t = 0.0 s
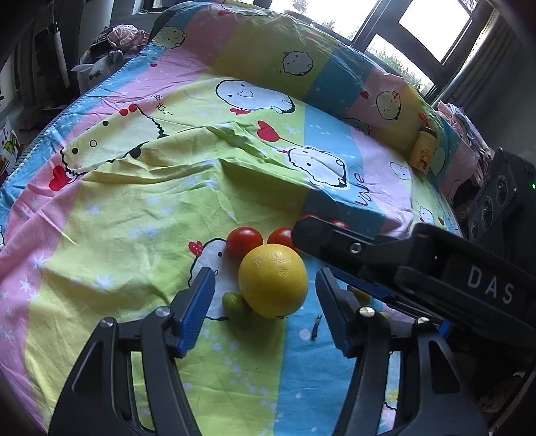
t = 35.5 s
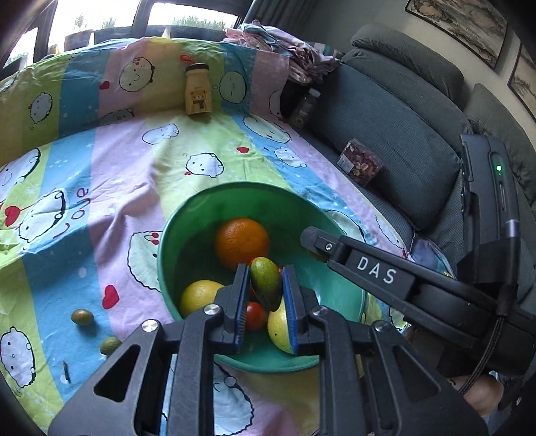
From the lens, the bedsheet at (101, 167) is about 25 cm away.
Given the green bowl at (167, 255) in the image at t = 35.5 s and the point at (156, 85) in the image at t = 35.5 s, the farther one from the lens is the point at (156, 85) in the image at t = 35.5 s.
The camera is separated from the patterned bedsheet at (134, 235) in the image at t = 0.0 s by 14 cm.
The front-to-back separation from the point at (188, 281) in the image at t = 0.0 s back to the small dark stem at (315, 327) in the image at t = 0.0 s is 3 cm.
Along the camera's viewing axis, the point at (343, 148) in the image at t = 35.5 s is 62 cm out.
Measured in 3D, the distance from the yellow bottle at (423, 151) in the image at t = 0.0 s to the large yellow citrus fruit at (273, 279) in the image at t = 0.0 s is 59 cm.
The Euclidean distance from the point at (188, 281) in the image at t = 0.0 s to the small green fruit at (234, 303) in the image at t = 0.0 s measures 4 cm.
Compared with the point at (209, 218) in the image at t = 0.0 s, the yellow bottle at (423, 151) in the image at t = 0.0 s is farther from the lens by 28 cm.
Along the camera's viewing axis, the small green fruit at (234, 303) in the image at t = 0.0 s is 14 cm out.
